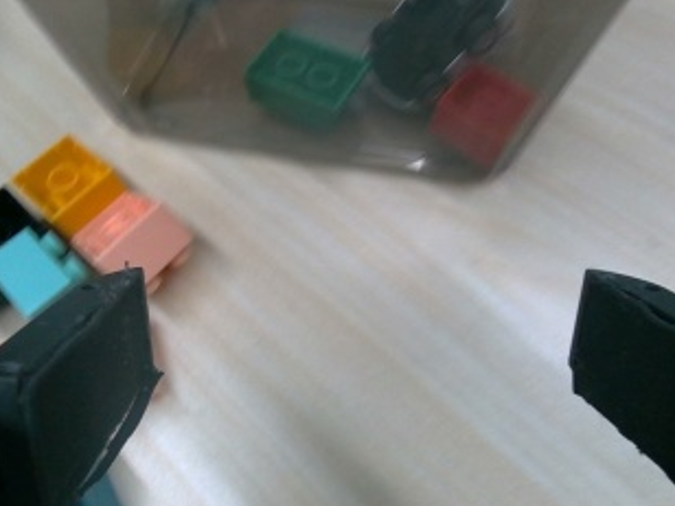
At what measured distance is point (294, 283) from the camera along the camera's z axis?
0.194 m

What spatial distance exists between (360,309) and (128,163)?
0.131 metres

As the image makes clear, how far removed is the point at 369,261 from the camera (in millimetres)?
199

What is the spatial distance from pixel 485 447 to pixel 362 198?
0.363 feet

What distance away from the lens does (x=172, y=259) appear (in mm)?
177

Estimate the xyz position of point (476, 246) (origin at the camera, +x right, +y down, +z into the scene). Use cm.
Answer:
(5.8, -0.3, 20.1)

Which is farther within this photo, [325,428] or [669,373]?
[325,428]

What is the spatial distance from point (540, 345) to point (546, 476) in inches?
1.80

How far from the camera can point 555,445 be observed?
6.55 inches

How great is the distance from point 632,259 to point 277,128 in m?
0.161

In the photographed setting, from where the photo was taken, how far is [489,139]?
19.3 cm

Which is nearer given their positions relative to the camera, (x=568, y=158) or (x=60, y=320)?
(x=60, y=320)

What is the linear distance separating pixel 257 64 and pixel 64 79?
11.7 centimetres

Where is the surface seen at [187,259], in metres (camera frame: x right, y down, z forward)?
(-0.064, 0.003, 0.199)

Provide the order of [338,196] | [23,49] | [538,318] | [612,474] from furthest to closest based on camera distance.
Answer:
[23,49] > [338,196] > [538,318] > [612,474]

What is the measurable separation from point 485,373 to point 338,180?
102 millimetres

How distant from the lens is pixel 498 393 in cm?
17.4

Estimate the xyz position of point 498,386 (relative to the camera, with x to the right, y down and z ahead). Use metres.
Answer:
(0.059, 0.049, 0.176)

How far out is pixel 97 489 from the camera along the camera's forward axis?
0.523 feet

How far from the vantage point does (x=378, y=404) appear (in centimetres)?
17.3

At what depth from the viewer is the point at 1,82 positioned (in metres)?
0.249

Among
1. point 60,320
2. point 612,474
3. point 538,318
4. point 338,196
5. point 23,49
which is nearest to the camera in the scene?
point 60,320

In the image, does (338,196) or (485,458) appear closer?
(485,458)
